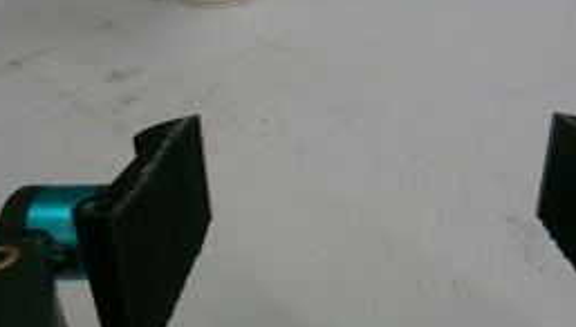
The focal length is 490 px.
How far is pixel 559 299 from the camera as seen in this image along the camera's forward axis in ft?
0.567

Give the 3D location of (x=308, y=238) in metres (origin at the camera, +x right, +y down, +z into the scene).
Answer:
(0.009, 0.032, 0.205)

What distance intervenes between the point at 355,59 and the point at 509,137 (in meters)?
0.111

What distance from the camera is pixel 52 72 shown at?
32.1cm

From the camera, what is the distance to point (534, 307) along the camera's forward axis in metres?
0.171

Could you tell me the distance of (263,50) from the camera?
1.070ft

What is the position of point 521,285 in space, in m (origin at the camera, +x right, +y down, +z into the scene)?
(0.090, 0.047, 0.179)

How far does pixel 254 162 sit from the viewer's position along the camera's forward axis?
24.3 centimetres

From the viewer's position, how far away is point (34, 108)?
29.3cm

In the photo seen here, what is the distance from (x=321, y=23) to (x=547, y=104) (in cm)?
16.5

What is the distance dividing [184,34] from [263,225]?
0.621 ft

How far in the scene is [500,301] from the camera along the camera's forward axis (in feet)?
0.573

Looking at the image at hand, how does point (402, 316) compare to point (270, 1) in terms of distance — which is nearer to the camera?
point (402, 316)

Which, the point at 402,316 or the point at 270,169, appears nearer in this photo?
the point at 402,316

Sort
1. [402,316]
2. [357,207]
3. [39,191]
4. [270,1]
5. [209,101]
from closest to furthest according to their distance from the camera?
1. [39,191]
2. [402,316]
3. [357,207]
4. [209,101]
5. [270,1]

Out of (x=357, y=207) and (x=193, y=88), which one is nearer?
(x=357, y=207)

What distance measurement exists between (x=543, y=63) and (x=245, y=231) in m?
0.217

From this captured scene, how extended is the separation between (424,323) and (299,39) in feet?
0.722

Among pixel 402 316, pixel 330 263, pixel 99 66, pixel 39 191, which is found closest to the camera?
pixel 39 191

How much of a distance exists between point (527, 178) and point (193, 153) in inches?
6.88

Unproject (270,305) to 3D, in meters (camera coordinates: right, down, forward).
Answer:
(-0.006, 0.053, 0.183)

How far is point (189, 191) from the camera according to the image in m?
0.105

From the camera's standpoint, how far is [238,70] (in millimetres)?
309
